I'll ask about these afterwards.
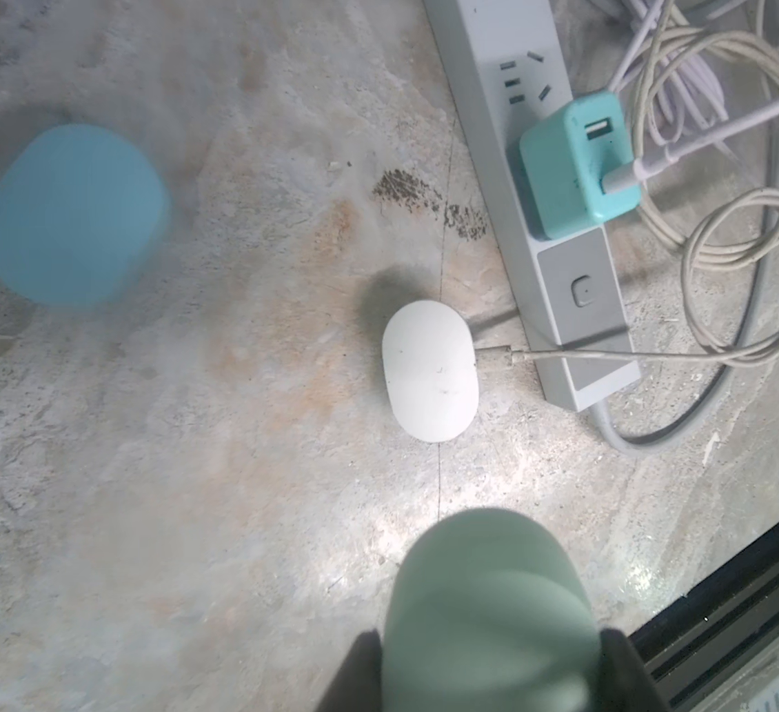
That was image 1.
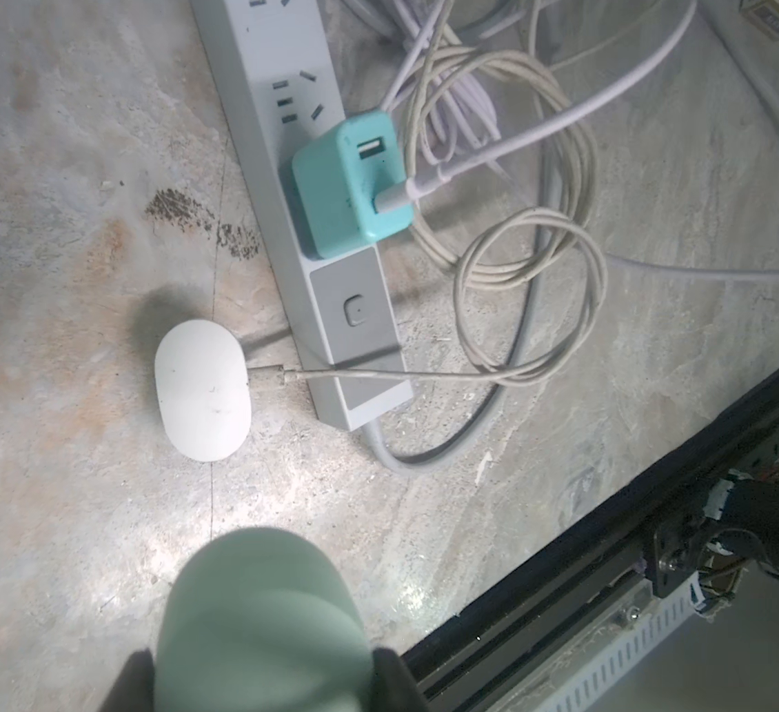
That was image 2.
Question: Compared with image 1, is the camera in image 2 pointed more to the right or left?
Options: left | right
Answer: right

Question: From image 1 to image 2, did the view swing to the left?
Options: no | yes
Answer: no

